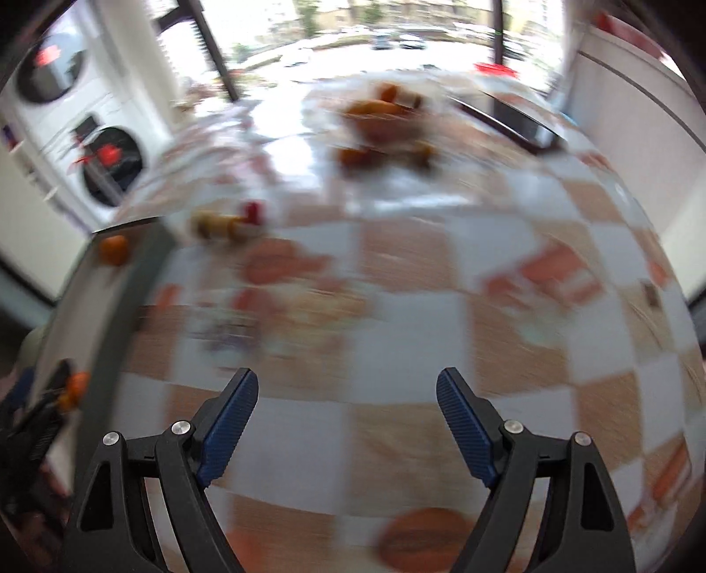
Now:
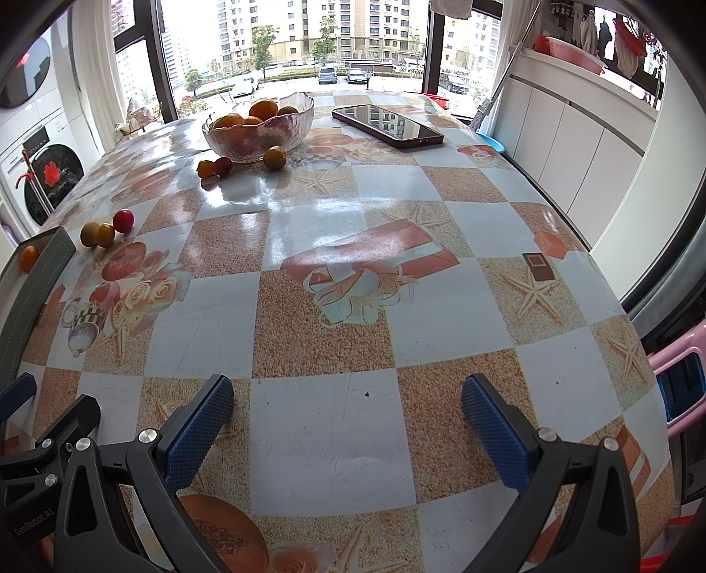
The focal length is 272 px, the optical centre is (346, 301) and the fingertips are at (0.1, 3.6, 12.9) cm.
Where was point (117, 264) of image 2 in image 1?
[261, 265]
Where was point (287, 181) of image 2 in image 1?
[442, 181]
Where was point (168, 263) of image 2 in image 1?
[339, 270]
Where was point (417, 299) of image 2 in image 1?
[581, 325]
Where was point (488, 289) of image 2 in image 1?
[622, 316]
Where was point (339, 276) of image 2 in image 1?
[527, 299]
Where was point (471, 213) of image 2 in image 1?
[605, 237]
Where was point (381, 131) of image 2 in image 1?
[511, 130]
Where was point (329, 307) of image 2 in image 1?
[526, 331]
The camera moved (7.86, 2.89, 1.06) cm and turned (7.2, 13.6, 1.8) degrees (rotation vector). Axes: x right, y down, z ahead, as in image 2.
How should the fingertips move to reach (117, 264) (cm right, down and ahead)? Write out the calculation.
In image 1: (261, 265)
Lens distortion: too large to triangulate
Estimated depth: about 16.2 cm
Right of the camera: about -18.8 cm
Down from the camera: about -3.0 cm
From the fingertips = (right, down, depth) - fingertips = (-18.8, -3.0, 16.2) - (0.1, 3.6, 12.9) = (-18.9, -6.6, 3.3) cm
Between the fingers? no
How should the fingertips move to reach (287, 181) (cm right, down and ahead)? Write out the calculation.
In image 1: (442, 181)
Lens distortion: too large to triangulate
Estimated depth: about 21.1 cm
Right of the camera: about -5.0 cm
Down from the camera: about -10.2 cm
From the fingertips = (right, down, depth) - fingertips = (-5.0, -10.2, 21.1) - (0.1, 3.6, 12.9) = (-5.1, -13.8, 8.2) cm
Between the fingers? no
